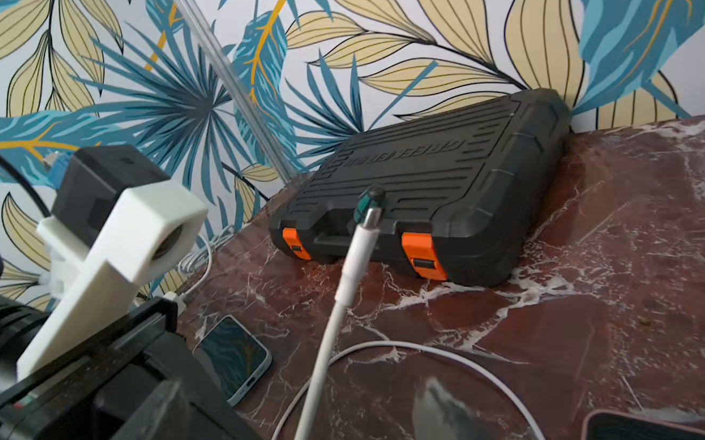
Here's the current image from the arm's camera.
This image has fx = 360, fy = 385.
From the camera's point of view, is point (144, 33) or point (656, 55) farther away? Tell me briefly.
Point (144, 33), it's more distant.
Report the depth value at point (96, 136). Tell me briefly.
Around 674 mm.
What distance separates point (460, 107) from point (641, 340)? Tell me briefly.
approx 404 mm
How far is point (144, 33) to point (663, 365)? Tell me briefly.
About 952 mm, straight-line.
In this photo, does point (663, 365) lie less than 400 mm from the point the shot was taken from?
Yes
